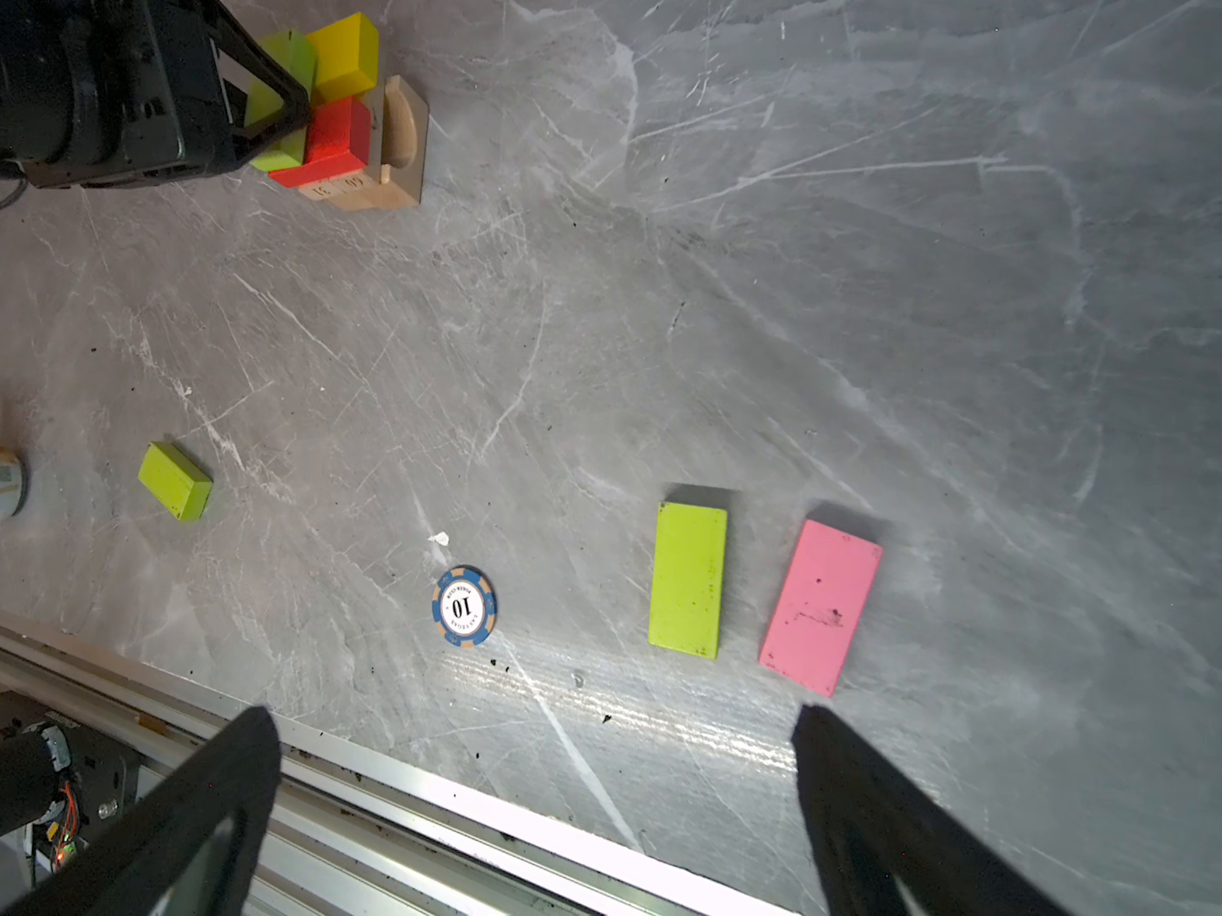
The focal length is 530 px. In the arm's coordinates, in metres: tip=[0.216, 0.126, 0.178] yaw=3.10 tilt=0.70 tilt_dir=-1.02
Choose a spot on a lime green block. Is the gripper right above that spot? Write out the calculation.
Lime green block: at (693, 529)
Spot straight below the gripper: (673, 588)
Offset right in the picture ≈ 0.009 m
Offset up in the picture ≈ 0.024 m
Picture right, in the arm's axes = (cos(yaw), sin(yaw)) = (cos(3.10), sin(3.10)) = (-0.999, 0.042)
Picture up, in the arm's axes = (-sin(yaw), cos(yaw)) = (-0.042, -0.999)
Move = offset right × picture right + offset up × picture up = 0.009 × (-0.999, 0.042) + 0.024 × (-0.042, -0.999) = (-0.010, -0.024) m
Target = tip + move = (0.216, 0.126) + (-0.010, -0.024) = (0.206, 0.102) m
Distance to move = √((-0.010)² + (-0.024)²) = 0.026 m
Lined up (within 0.02 m)? 0.026 ≥ 0.02, so no
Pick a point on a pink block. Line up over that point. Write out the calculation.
Pink block: at (833, 568)
Spot straight below the gripper: (673, 588)
Offset right in the picture ≈ 0.063 m
Offset up in the picture ≈ 0.012 m
Picture right, in the arm's axes = (cos(yaw), sin(yaw)) = (cos(3.10), sin(3.10)) = (-0.999, 0.042)
Picture up, in the arm's axes = (-sin(yaw), cos(yaw)) = (-0.042, -0.999)
Move = offset right × picture right + offset up × picture up = 0.063 × (-0.999, 0.042) + 0.012 × (-0.042, -0.999) = (-0.063, -0.009) m
Target = tip + move = (0.216, 0.126) + (-0.063, -0.009) = (0.153, 0.117) m
Distance to move = √((-0.063)² + (-0.009)²) = 0.064 m
Lined up to begin with (within 0.02 m)? 0.064 ≥ 0.02, so no
